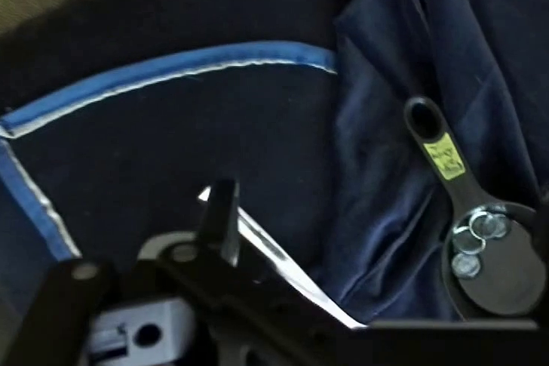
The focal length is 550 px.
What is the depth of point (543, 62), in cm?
33.5
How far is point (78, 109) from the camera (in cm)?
38.5
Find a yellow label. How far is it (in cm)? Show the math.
Pixel: (442, 149)
Edge pixels: (436, 140), (455, 177)
Size in pixels = √((455 - 436)² + (177 - 140)²) = 42 px
True size ≈ 2.6 cm
Depth = focal length · true size / size in pixels = 550 · 2.6 / 42 = 34.0 cm
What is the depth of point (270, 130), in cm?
37.1
